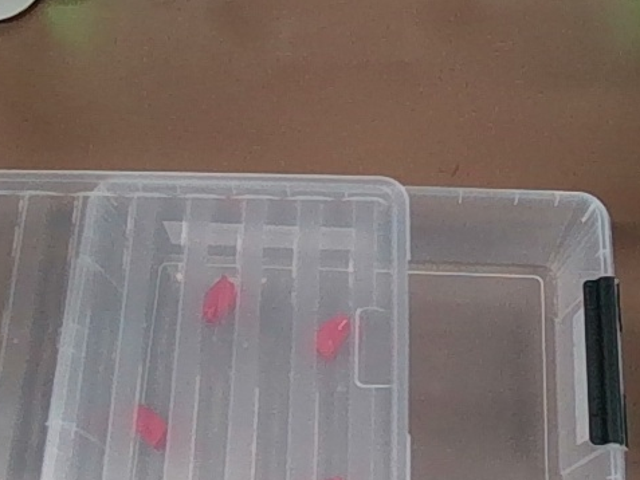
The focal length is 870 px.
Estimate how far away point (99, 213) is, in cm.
98.0
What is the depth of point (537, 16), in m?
1.293
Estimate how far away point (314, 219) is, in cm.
97.7
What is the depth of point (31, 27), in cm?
130.0
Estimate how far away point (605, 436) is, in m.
0.890
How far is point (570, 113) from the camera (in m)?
1.234
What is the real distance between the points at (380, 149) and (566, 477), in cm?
50.7
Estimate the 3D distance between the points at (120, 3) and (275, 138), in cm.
34.0
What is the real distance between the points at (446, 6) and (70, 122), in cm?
57.8
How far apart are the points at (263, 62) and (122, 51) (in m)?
0.212
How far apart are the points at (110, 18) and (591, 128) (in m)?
0.730
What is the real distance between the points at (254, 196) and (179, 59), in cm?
40.3
